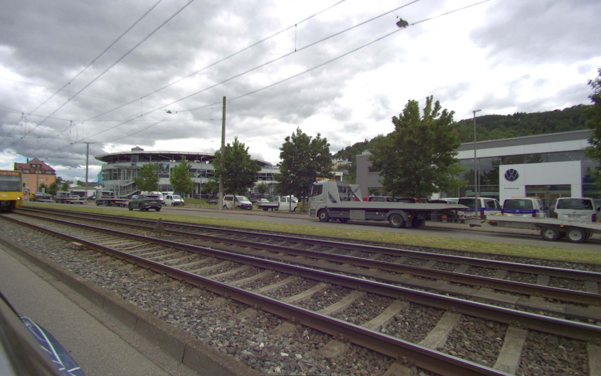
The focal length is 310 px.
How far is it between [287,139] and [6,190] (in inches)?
993

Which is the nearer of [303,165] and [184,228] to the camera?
[184,228]

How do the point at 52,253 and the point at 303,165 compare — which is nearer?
the point at 52,253

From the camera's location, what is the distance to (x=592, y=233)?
423 inches

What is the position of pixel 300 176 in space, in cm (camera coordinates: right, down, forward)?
(37, -85, 2735)

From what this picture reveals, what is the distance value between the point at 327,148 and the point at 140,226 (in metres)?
17.6

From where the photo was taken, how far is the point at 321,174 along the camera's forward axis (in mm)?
28573

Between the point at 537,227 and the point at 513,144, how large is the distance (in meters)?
19.9

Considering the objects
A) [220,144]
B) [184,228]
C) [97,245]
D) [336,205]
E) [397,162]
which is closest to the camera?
[97,245]

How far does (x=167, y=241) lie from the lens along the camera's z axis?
10.5 meters

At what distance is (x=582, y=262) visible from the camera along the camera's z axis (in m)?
6.17

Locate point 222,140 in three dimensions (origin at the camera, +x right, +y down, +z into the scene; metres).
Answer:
(-8.54, -5.19, 36.23)

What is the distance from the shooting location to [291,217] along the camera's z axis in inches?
1032

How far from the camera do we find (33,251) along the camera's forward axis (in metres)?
7.91

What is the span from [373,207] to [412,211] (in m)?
1.96

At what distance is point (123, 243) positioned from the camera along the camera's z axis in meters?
9.97

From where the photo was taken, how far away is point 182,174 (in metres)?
46.6

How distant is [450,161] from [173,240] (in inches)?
670

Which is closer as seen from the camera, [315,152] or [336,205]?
[336,205]

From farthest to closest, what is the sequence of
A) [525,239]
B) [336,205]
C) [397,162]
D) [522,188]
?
1. [522,188]
2. [397,162]
3. [336,205]
4. [525,239]

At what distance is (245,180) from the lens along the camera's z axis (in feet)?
119

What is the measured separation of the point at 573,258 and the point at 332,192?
12.3 meters

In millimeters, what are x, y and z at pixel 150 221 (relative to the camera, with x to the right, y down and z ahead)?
(-8456, 1968, 18153)
